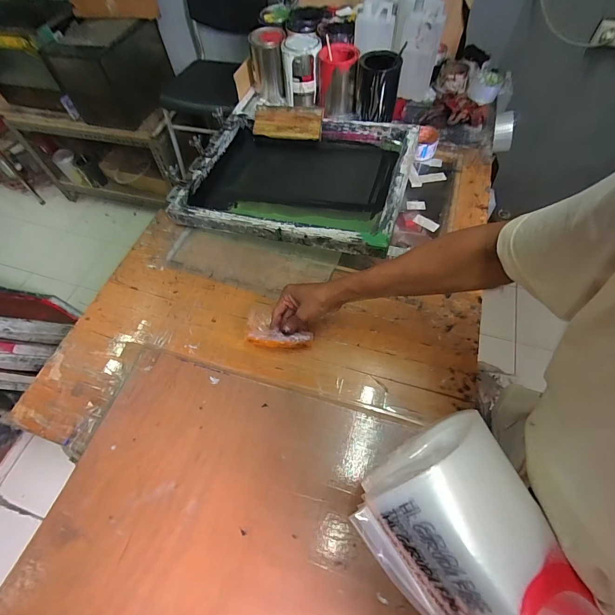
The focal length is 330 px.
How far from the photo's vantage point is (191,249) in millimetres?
722

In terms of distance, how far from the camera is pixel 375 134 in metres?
0.803

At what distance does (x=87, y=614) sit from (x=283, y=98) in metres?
1.172

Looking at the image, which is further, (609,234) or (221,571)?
(221,571)

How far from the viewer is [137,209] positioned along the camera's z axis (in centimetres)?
176.7

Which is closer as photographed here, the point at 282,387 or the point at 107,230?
the point at 282,387

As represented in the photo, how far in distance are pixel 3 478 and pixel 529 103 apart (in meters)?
2.251

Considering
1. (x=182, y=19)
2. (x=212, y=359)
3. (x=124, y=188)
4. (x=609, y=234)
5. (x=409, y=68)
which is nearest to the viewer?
(x=609, y=234)

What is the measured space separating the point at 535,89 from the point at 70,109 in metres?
1.703

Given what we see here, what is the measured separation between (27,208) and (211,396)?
76.41 inches

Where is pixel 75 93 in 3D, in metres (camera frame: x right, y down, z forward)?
(-0.872, -0.805, 1.250)

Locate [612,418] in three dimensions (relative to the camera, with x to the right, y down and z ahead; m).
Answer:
(0.221, 0.080, 0.241)

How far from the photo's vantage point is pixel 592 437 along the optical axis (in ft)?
0.839

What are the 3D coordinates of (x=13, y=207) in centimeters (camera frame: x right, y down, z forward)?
(-157.2, -53.3, 177.7)

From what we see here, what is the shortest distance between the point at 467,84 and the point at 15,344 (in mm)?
1664

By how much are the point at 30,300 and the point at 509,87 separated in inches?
76.51

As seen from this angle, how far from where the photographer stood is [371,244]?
622 millimetres

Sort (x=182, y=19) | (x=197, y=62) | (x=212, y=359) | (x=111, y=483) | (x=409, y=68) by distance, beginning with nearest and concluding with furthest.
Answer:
(x=111, y=483) → (x=212, y=359) → (x=409, y=68) → (x=182, y=19) → (x=197, y=62)

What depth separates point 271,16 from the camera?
0.931 meters

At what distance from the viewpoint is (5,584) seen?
0.439m

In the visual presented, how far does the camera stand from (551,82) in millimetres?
1072

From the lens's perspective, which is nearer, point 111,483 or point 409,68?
point 111,483

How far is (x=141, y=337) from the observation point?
2.052 feet
